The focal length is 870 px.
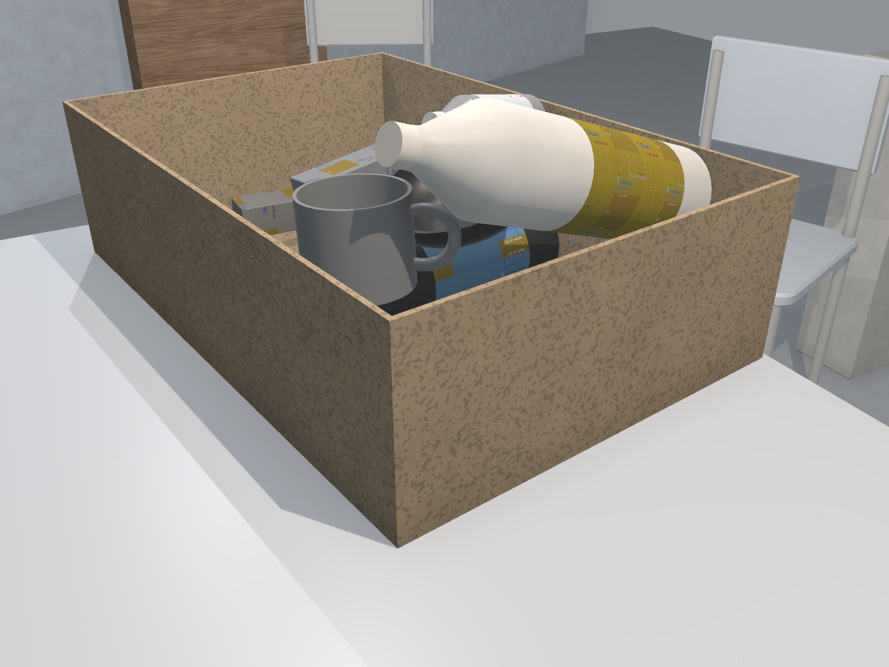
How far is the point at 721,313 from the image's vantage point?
70.8 centimetres

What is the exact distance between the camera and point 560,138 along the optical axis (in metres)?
0.618

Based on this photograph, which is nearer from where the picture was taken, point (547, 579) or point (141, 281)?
point (547, 579)

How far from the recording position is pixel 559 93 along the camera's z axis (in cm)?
496.0

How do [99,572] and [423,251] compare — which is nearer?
[99,572]

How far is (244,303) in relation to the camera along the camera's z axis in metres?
0.659

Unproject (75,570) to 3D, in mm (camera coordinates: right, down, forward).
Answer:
(-235, 151, 554)

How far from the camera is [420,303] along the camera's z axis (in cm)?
78.6

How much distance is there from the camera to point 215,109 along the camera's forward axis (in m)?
1.002

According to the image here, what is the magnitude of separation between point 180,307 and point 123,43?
3.080m

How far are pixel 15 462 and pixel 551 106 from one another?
59.5 cm

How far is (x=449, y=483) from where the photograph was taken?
57.7cm

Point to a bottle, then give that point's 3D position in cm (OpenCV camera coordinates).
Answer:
[545, 170], at (7.1, -11.4, 60.6)

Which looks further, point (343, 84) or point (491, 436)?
point (343, 84)

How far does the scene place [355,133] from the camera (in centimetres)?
113.1

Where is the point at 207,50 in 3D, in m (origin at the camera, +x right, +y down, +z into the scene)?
(-0.881, -1.049, 3.226)

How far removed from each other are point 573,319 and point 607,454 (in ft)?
0.417

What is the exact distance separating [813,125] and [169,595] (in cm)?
184.2
